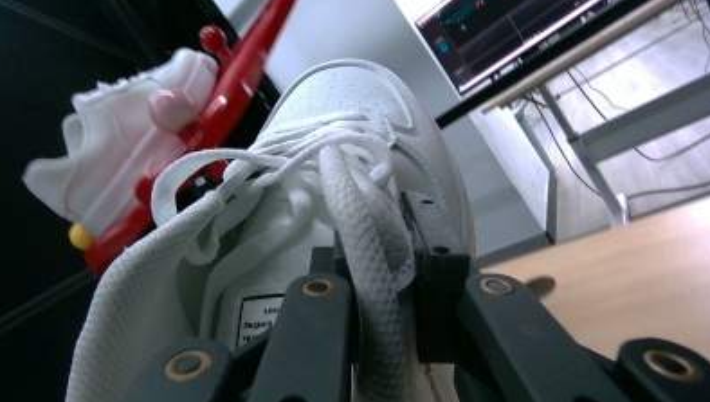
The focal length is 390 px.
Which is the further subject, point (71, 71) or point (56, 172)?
point (71, 71)

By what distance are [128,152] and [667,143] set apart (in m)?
2.29

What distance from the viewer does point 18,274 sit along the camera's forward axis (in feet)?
3.59

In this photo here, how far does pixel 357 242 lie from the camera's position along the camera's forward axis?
8.3 cm

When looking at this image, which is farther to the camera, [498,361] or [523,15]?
[523,15]

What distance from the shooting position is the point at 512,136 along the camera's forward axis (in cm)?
212.7

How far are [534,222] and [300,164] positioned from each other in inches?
72.25

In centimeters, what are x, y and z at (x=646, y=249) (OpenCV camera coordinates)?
(29.5, 4.9, 39.7)

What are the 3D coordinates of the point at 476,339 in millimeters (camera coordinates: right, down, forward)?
(21, 24, 69)

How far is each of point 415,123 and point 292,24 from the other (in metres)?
1.89

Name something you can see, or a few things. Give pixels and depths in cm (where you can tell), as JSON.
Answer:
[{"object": "held sneaker", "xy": [375, 139], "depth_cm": 12.6}, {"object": "red board", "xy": [240, 85]}, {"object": "lit monitor", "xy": [519, 20], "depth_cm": 151.5}]

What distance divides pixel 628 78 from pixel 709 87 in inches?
18.14

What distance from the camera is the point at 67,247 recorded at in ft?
3.97

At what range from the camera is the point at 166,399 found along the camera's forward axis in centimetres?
5.2

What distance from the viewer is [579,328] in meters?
0.36

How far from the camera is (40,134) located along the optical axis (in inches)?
51.06

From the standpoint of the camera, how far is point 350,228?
0.276 feet
